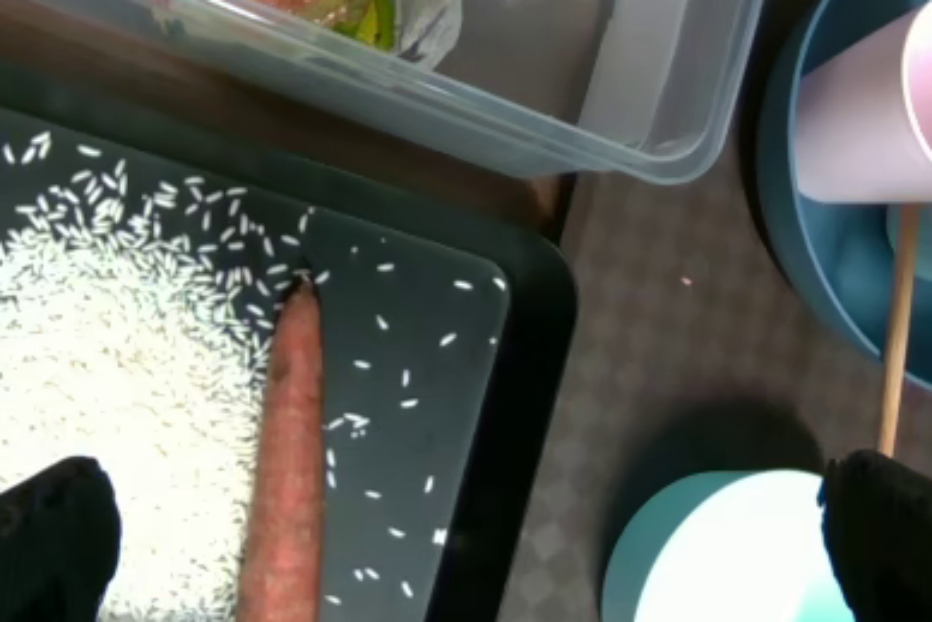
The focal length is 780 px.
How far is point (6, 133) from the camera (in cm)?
25.5
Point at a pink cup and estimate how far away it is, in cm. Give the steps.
Location: (930, 106)
Edges: (927, 6), (927, 200)
Span in pixels = 200 − 6 = 194 px
Actual span ≈ 6.8 cm
Depth = focal length × actual span / span in pixels = 780 × 6.8 / 194 = 27.3 cm
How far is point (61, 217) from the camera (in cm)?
25.8
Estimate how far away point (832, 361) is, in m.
0.35
